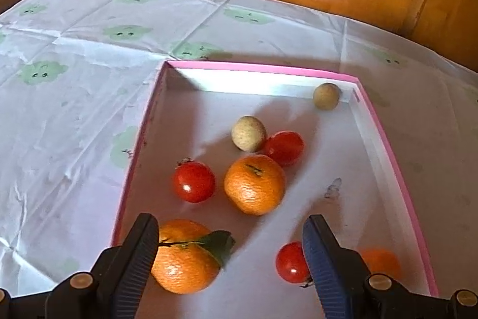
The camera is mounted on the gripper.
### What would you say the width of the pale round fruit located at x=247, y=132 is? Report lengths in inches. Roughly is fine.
1 inch

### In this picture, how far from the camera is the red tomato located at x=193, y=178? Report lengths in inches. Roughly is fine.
8 inches

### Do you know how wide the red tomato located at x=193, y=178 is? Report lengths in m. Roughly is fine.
0.03 metres

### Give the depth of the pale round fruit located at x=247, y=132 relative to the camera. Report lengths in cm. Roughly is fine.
23 centimetres

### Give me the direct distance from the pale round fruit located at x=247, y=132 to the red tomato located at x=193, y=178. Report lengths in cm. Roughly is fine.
6 centimetres

